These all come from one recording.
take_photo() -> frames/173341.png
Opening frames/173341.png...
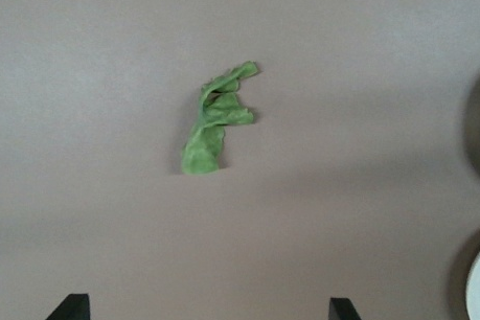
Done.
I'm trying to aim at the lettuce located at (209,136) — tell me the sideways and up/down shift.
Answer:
Left by 1 inch, then up by 3 inches.
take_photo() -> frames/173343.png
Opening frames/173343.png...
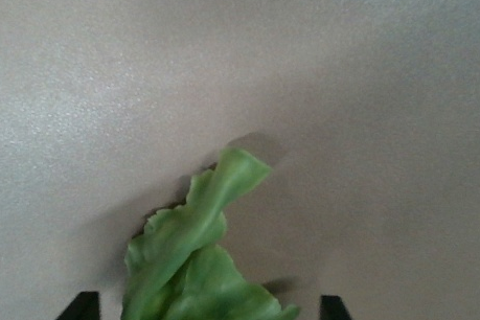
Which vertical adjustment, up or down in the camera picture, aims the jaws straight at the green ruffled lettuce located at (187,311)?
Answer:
Up.
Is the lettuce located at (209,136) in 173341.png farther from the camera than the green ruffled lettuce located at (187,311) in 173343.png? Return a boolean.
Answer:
True
